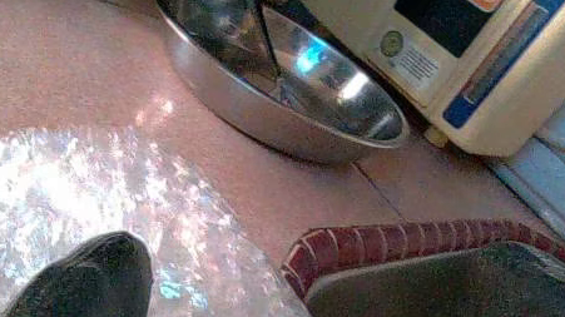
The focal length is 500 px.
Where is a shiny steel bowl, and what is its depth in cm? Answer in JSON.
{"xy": [331, 88], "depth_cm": 35.3}
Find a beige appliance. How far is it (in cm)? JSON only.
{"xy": [486, 30], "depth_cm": 33.3}
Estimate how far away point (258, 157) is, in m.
0.249
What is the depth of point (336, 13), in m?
0.417
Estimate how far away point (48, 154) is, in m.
0.129
